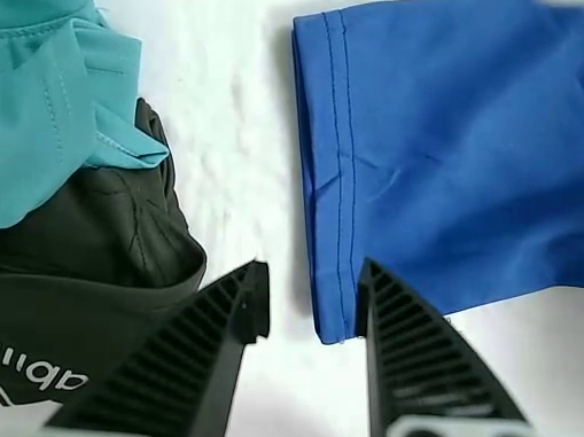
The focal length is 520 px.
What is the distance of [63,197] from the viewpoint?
215 mm

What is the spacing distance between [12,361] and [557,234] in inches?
10.11

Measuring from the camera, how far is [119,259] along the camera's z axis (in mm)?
227

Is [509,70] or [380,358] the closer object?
[380,358]

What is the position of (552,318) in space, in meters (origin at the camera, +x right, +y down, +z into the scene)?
(0.132, 0.051, 0.266)

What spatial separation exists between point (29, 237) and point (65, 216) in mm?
21

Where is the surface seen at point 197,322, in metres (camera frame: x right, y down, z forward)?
(-0.020, 0.022, 0.108)

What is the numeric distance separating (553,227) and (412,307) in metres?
0.16

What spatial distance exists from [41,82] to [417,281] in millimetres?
181

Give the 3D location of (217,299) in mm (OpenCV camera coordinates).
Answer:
(-17, 18, 117)

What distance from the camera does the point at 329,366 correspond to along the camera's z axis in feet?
0.91

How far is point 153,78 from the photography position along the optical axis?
0.807ft

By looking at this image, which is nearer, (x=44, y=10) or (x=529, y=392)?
(x=44, y=10)

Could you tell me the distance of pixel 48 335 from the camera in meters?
0.23

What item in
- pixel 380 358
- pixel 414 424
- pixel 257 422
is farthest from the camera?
pixel 257 422

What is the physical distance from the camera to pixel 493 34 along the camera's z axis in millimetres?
233

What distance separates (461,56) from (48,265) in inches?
8.18

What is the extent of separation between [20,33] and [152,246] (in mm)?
101

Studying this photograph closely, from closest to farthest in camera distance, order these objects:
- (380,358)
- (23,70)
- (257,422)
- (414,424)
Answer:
(414,424) < (380,358) < (23,70) < (257,422)

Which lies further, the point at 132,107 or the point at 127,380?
the point at 132,107

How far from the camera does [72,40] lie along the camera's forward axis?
189mm

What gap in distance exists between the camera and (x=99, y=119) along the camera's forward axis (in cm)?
21.0

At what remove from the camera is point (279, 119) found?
0.25 m
